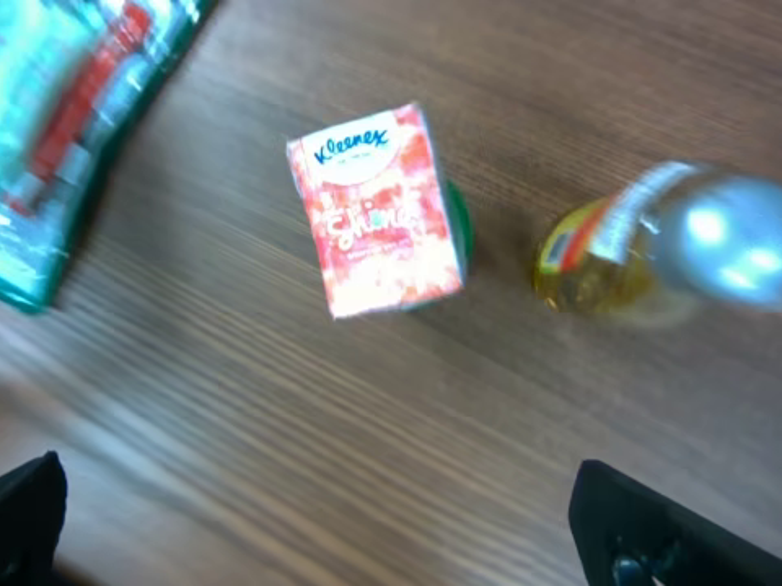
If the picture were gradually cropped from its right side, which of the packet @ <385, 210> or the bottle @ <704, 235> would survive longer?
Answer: the packet
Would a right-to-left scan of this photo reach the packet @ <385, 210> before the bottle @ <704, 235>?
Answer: no
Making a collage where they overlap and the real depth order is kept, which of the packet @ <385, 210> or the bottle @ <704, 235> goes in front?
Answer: the bottle
